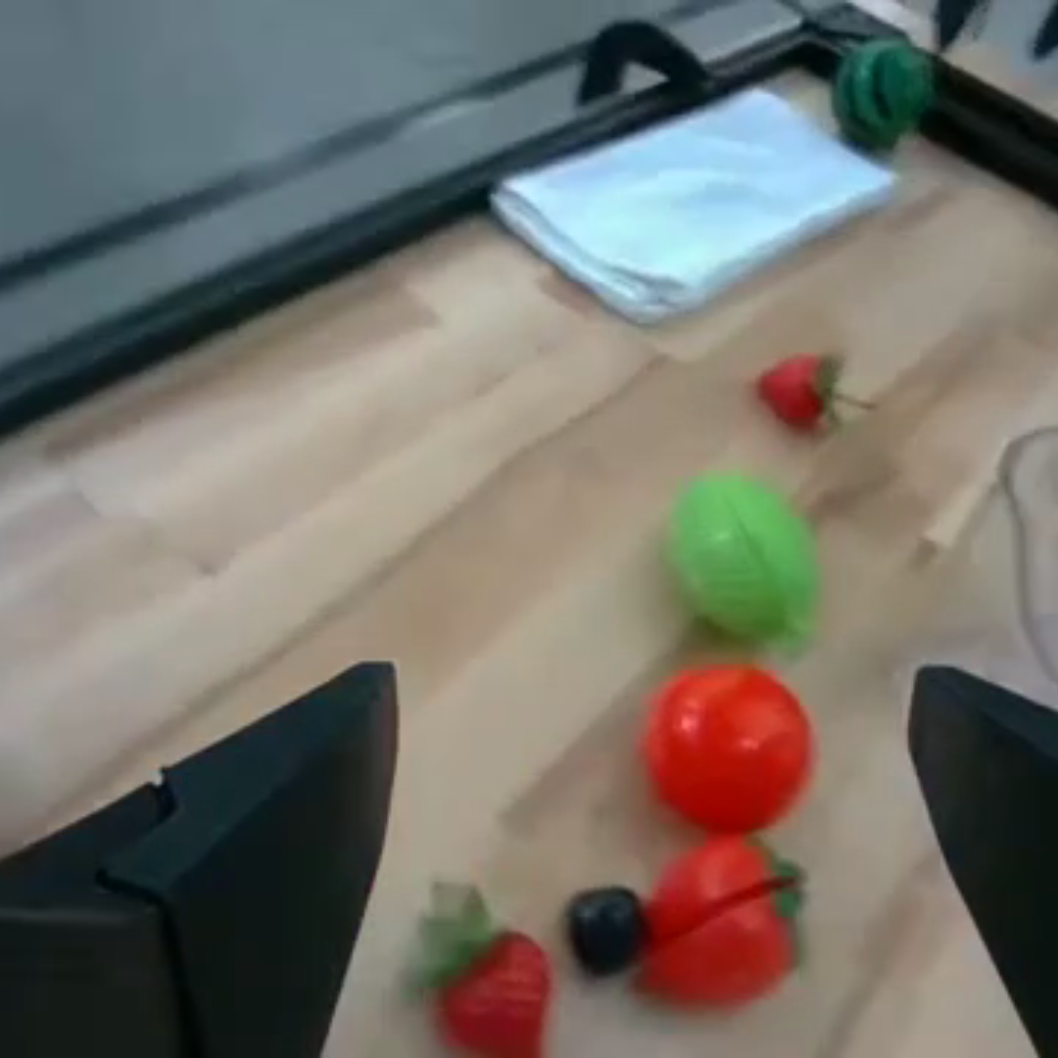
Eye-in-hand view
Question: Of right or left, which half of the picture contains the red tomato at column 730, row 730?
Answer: right

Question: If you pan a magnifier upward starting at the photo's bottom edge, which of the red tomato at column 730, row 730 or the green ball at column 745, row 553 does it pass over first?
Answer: the red tomato

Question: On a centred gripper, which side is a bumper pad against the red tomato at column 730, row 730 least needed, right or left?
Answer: left

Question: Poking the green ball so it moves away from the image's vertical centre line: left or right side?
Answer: left

